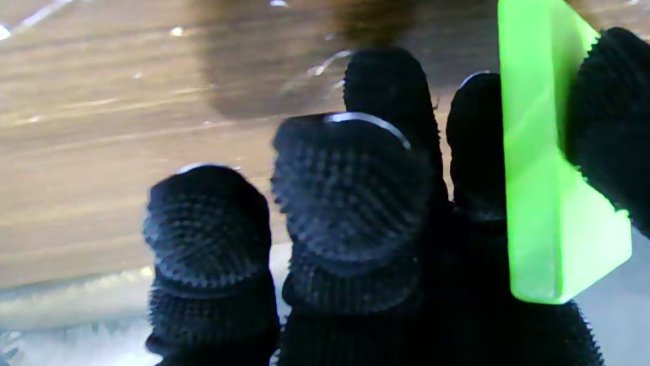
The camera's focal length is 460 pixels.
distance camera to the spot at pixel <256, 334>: 3.9 inches
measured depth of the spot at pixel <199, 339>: 3.8 inches
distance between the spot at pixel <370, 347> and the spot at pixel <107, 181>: 4.5 inches
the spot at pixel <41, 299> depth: 16.7 inches
